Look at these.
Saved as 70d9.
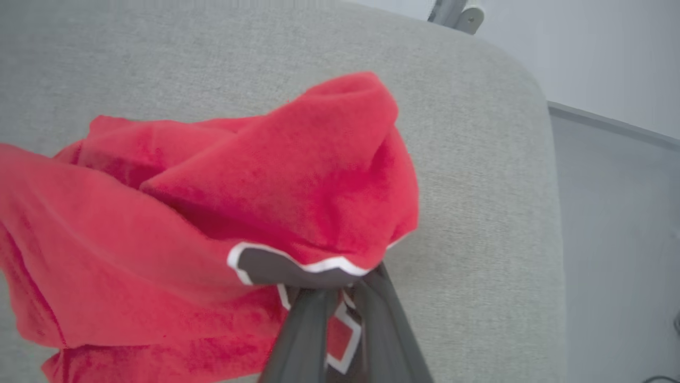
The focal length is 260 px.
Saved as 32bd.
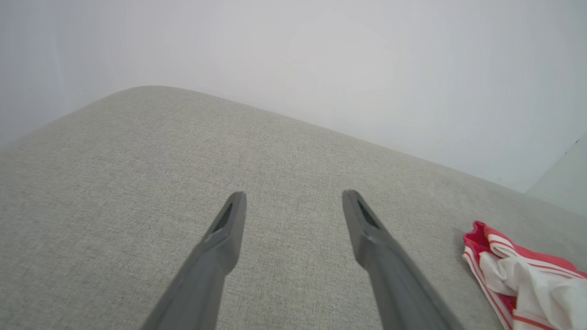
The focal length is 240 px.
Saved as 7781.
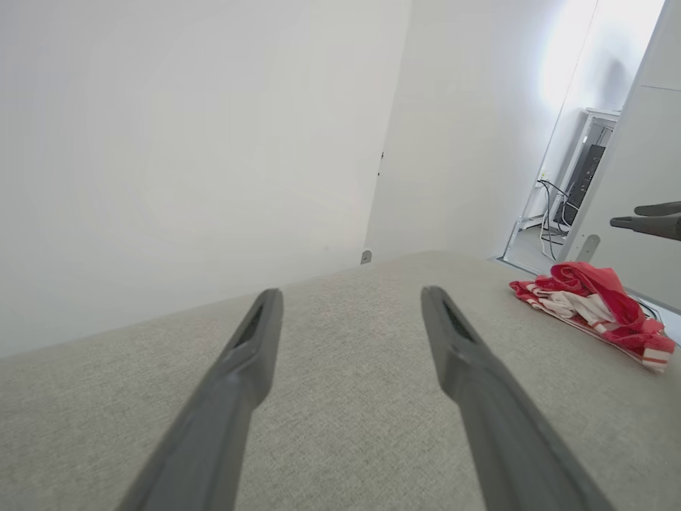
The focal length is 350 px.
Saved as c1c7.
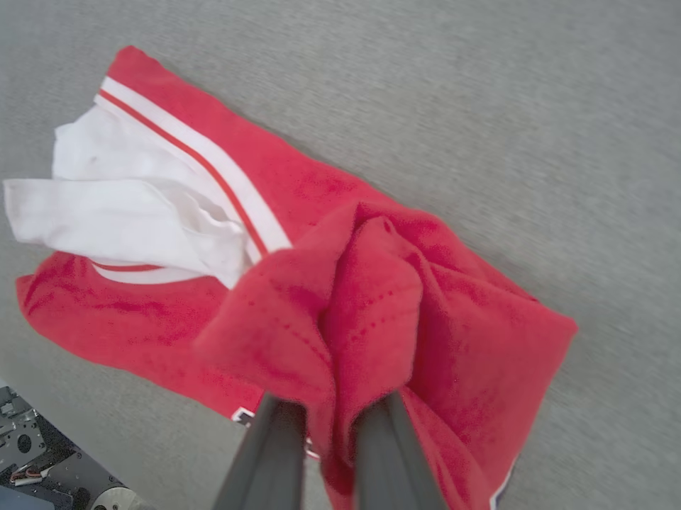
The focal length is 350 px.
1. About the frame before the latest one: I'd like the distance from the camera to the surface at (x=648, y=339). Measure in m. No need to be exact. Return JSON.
{"estimate_m": 0.33}
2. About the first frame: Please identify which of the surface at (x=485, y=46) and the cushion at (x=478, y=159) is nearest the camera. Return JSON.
{"estimate": "cushion at (x=478, y=159)"}
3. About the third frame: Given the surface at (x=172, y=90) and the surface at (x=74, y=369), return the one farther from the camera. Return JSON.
{"estimate": "surface at (x=172, y=90)"}
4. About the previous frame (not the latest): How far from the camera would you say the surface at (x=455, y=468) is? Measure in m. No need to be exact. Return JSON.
{"estimate_m": 0.19}
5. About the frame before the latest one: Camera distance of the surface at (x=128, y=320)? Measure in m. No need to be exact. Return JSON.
{"estimate_m": 0.44}
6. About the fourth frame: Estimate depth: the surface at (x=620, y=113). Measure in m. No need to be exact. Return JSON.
{"estimate_m": 0.18}
